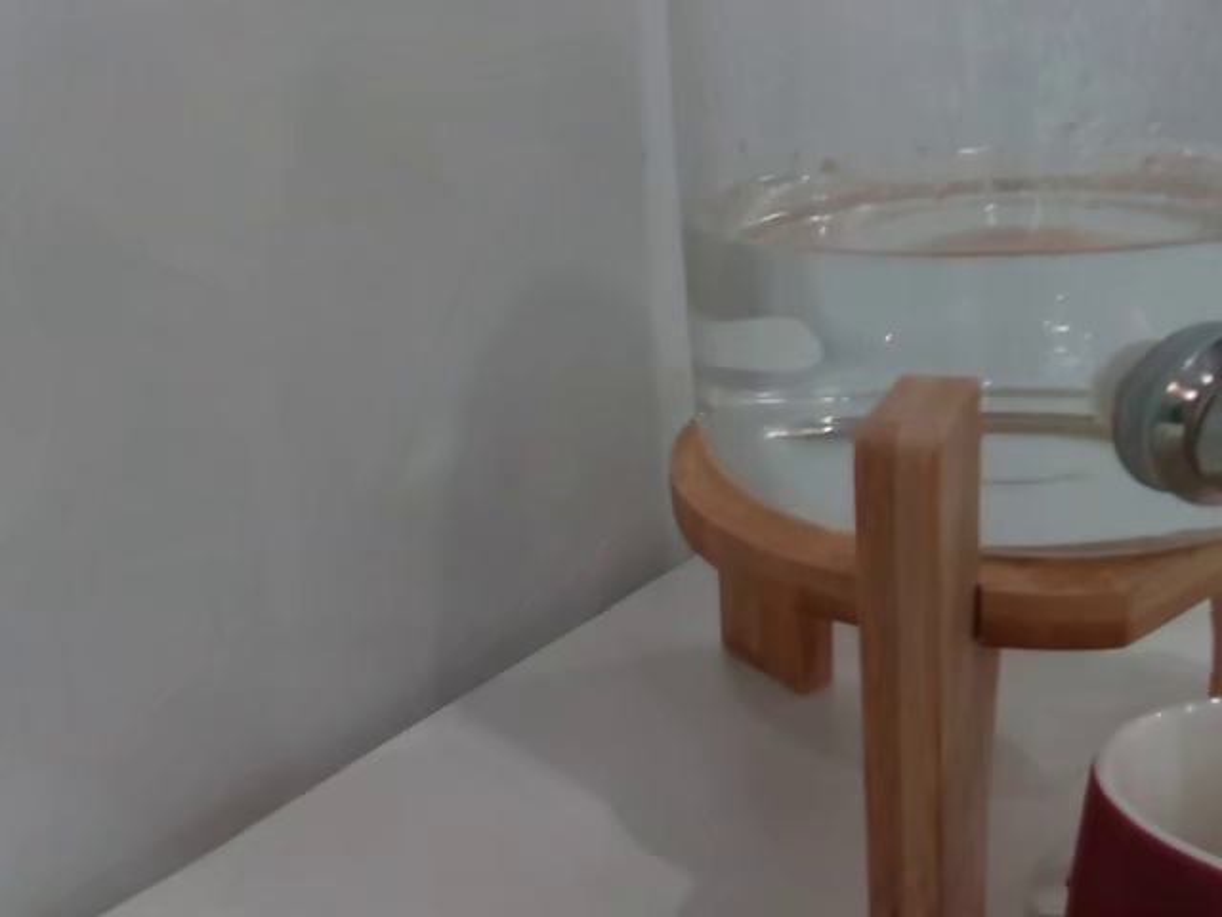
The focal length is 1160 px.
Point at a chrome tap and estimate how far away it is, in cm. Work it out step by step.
Position in the image: (1182, 409)
Edge pixels: (1164, 337), (1164, 491)
Apparent span = 491 - 337 = 154 px
Physical span: about 2.7 cm
Distance from the camera = focal length * physical span / apparent span = 1160 * 2.7 / 154 = 20.3 cm
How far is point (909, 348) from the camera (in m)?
0.22
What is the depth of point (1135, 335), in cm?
20.8
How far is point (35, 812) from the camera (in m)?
0.29
